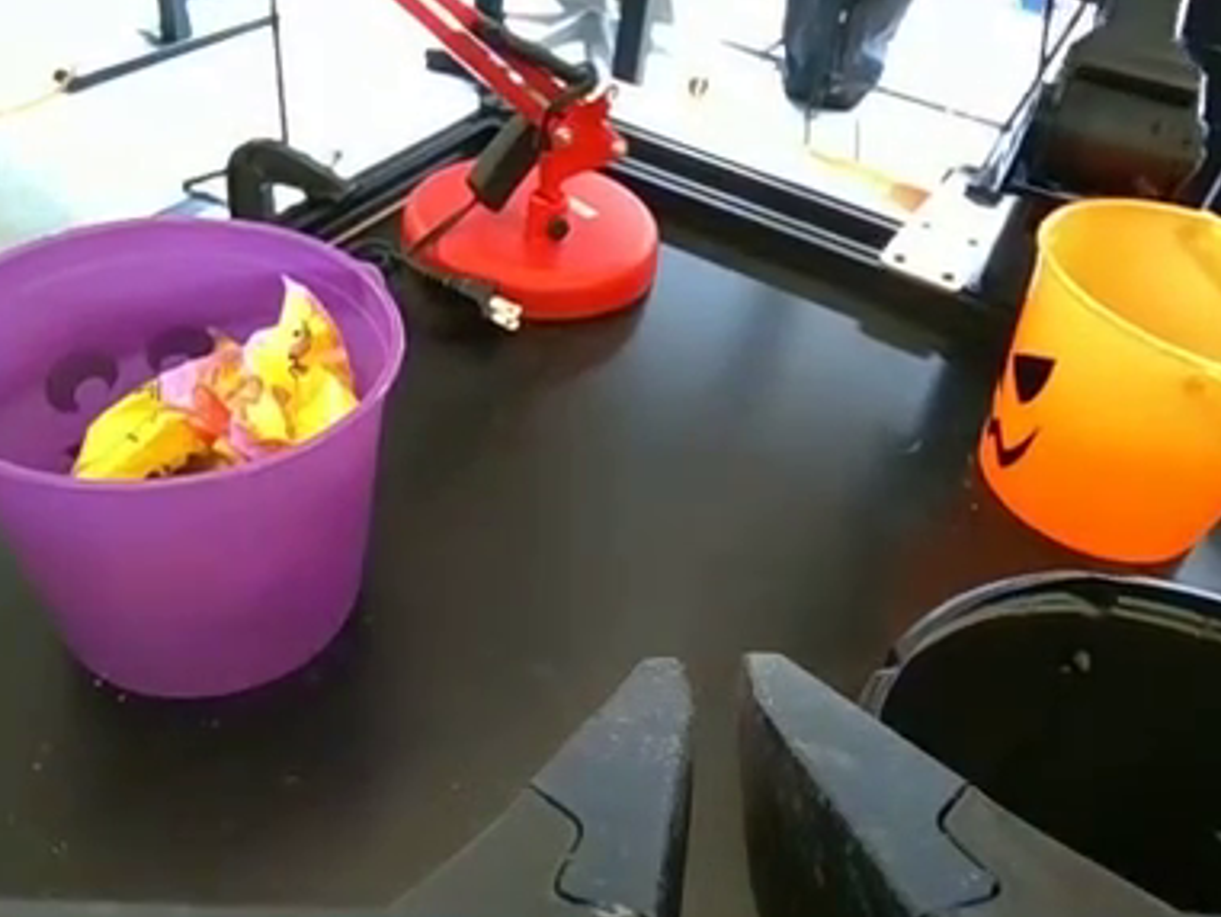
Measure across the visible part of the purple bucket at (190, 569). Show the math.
Real size: about 16.1 cm
Edge pixels: (93, 668), (176, 221)
Size in pixels = sqrt((176 - 93)^2 + (668 - 221)^2) = 455 px
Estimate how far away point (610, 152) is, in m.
0.555
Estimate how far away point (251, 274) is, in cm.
38.4
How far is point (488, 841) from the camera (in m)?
0.068
